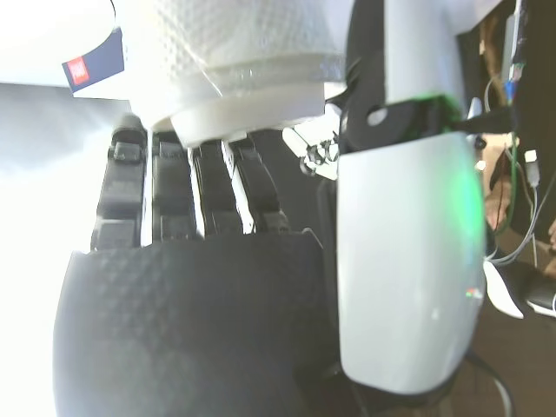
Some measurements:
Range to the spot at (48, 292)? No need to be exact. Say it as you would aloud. sixteen inches
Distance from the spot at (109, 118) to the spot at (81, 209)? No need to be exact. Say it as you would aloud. seven inches
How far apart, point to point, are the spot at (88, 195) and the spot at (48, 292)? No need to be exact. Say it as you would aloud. six inches
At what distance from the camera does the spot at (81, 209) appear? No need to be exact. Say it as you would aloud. eighteen inches
